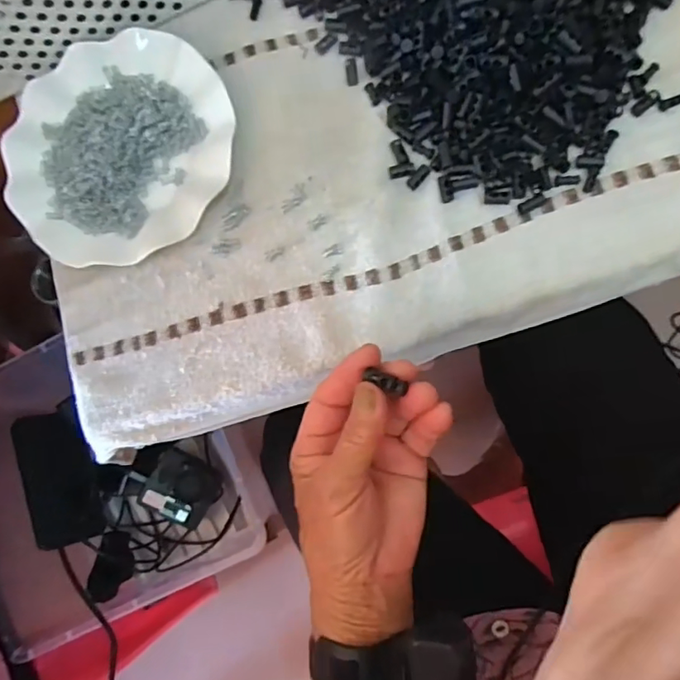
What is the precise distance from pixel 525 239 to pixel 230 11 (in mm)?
301

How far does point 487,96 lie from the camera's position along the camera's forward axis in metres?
0.376

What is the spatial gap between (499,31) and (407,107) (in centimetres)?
7.4

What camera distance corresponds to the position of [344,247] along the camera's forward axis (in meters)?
0.398

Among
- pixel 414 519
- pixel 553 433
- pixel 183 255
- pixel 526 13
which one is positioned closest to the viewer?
pixel 414 519

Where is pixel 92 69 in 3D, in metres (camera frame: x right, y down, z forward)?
(-0.199, -0.217, 0.442)

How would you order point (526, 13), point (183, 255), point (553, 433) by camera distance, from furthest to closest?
point (553, 433) → point (183, 255) → point (526, 13)

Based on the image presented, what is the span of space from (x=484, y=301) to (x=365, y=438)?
151 millimetres

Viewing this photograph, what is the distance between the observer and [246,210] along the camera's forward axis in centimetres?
41.2

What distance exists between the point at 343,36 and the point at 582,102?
184mm

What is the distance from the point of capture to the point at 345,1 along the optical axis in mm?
426

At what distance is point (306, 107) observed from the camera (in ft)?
1.389

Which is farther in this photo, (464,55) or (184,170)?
(184,170)

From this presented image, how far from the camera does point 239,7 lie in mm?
447

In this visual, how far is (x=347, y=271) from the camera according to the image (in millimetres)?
396

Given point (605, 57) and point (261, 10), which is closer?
point (605, 57)

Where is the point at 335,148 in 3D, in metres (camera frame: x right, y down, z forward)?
(-0.003, -0.144, 0.413)

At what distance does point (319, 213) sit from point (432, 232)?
0.085m

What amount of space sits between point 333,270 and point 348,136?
105 millimetres

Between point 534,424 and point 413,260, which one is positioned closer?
point 413,260

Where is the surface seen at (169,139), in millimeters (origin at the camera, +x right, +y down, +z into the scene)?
(-132, -155, 423)

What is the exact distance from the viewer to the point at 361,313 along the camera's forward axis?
1.261ft

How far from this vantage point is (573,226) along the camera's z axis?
369 millimetres
